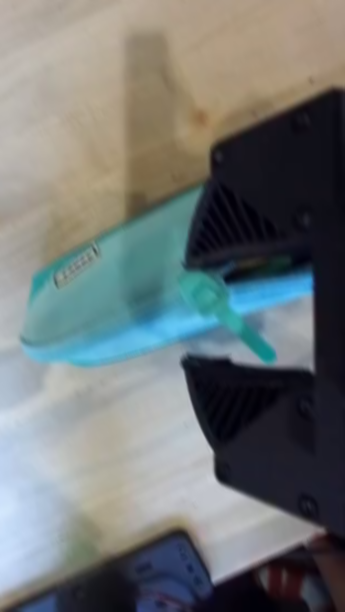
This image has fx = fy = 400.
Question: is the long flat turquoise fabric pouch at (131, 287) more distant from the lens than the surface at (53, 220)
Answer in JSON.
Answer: {"result": false}

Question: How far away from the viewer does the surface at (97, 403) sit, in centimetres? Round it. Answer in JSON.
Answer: {"result_cm": 32}

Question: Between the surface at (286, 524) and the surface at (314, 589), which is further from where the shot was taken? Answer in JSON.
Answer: {"result": "surface at (314, 589)"}

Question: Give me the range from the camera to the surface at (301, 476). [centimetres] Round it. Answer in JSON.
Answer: {"result_cm": 12}

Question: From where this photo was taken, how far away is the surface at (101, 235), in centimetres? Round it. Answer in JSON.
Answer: {"result_cm": 29}

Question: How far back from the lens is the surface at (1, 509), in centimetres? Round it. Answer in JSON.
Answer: {"result_cm": 33}

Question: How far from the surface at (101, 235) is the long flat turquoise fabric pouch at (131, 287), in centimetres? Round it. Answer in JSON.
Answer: {"result_cm": 8}

